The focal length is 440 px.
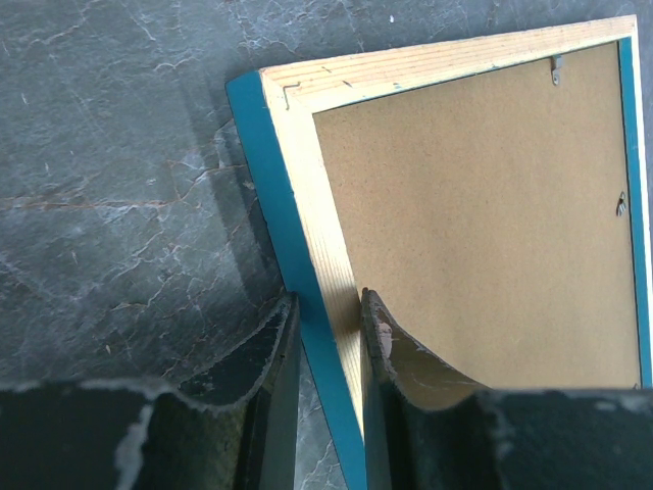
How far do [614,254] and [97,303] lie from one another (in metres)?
0.356

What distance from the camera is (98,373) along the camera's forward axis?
11.5 cm

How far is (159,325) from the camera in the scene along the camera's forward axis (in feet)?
0.409

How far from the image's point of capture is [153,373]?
0.124 meters

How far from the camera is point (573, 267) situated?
28.4cm

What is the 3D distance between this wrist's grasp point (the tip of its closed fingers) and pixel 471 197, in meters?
0.095

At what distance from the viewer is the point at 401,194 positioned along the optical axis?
17.2 cm

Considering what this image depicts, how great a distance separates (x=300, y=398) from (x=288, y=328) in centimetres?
4.4

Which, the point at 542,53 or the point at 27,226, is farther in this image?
the point at 542,53

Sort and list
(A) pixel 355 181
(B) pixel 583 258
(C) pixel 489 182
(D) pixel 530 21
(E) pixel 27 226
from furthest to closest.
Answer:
(B) pixel 583 258 > (D) pixel 530 21 > (C) pixel 489 182 > (A) pixel 355 181 > (E) pixel 27 226

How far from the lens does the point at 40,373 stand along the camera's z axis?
107 mm

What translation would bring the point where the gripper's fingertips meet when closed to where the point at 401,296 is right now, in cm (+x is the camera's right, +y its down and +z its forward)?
(2.9, 0.1, 2.6)

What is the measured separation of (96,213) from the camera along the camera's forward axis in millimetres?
113

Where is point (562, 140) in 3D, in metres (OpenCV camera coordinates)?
(0.143, -0.064, 0.264)

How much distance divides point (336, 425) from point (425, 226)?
3.36 inches

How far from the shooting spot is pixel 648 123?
1.345 feet

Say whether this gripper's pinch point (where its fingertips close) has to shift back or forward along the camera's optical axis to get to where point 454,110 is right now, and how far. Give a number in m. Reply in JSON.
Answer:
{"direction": "forward", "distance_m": 0.042}

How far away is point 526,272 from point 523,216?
3.1 cm

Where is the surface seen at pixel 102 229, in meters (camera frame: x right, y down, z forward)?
(-0.058, -0.004, 0.114)

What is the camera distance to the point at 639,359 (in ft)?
1.261

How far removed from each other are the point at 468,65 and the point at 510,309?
127mm

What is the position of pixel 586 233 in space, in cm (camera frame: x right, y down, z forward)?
(17.7, -0.8, 29.5)

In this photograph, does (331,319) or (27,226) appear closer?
(27,226)

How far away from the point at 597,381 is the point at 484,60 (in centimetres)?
25.9

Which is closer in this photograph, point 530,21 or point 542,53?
point 542,53

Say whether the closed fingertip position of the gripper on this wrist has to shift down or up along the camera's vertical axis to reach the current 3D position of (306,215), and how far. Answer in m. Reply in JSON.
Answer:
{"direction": "up", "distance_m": 0.028}

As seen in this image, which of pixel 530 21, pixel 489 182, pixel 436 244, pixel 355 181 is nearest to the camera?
pixel 355 181
